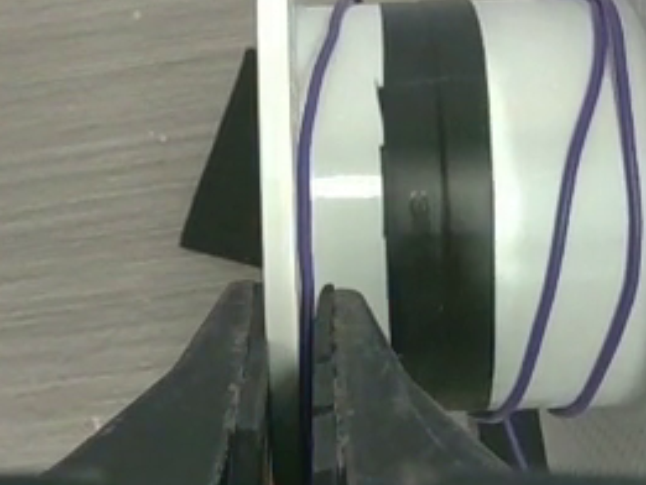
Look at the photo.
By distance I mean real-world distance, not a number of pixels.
How far is the point at (355, 273) located from the point at (142, 416)? Tell me briefly.
=> Approximately 83 millimetres.
Measured from the camera, is the point at (142, 416) farther than the point at (172, 221)?
=> Nope.
Does the point at (355, 273) sit beyond the 100 millimetres mark from the camera?
=> Yep.
How far is the point at (221, 181) beyond the point at (565, 364) as seen from the camera? Tell me briefly.
=> Around 338 millimetres, I think.
